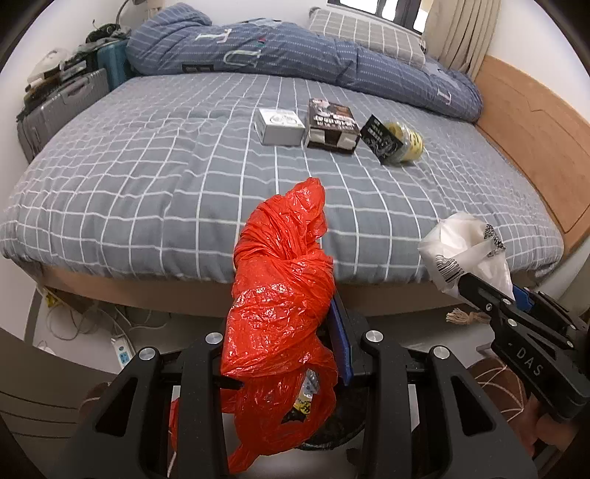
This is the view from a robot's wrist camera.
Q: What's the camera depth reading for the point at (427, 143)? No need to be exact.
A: Roughly 523 millimetres
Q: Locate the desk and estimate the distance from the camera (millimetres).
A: Not in the image
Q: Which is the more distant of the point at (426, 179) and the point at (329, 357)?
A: The point at (426, 179)
